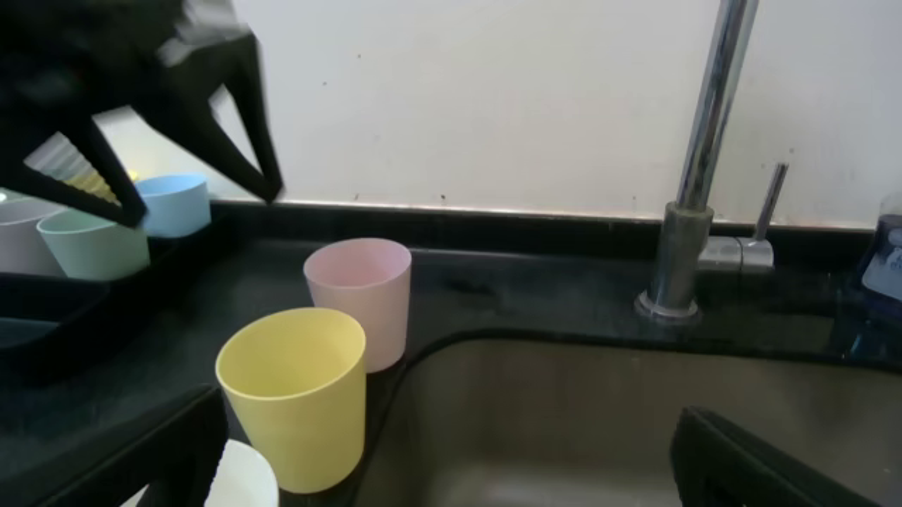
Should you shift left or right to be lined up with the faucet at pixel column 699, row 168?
Right, no doubt.
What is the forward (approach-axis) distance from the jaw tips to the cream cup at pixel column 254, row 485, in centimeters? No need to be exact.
4cm from the fingertips.
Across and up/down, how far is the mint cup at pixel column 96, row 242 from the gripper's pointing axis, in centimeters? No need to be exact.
Go 31cm to the left and 10cm down.
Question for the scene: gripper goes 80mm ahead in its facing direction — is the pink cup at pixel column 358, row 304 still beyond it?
yep
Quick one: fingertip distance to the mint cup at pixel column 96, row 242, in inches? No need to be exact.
I estimate 17in.
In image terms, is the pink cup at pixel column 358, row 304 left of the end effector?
yep
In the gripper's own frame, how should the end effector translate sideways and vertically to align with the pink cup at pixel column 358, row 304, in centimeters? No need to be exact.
Shift 6cm to the left and 10cm down.
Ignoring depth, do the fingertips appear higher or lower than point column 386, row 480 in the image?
In the image, the fingertips appear higher than point column 386, row 480.
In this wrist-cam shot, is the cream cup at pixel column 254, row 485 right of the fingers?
nope
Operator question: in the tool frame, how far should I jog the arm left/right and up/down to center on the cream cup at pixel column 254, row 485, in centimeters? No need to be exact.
Shift 7cm to the left and 8cm down.
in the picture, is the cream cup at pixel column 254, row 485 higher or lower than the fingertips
In the picture, the cream cup at pixel column 254, row 485 appears lower than the fingertips.
